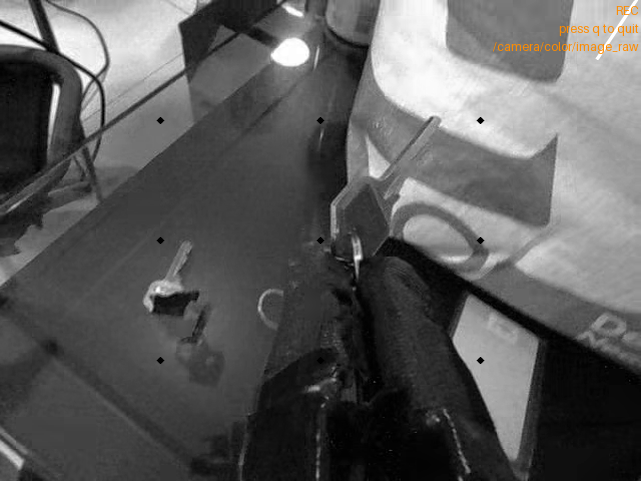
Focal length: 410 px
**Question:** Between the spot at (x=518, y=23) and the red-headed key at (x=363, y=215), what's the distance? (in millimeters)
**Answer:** Approximately 109 mm

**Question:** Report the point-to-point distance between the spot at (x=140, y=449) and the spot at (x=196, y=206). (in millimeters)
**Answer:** Approximately 140 mm

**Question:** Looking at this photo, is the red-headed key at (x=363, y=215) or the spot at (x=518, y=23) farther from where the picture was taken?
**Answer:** The spot at (x=518, y=23)

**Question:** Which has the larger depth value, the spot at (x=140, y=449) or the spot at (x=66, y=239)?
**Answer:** The spot at (x=66, y=239)

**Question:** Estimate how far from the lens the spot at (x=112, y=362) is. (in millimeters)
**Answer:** Approximately 213 mm

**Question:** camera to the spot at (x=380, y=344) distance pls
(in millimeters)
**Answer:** Approximately 66 mm

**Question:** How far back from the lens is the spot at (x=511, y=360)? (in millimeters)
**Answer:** Approximately 232 mm

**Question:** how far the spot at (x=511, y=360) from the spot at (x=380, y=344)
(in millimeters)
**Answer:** Approximately 201 mm

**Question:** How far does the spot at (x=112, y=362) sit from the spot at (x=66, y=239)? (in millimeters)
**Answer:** Approximately 82 mm

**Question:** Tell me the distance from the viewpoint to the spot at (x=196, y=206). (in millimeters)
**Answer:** Approximately 262 mm

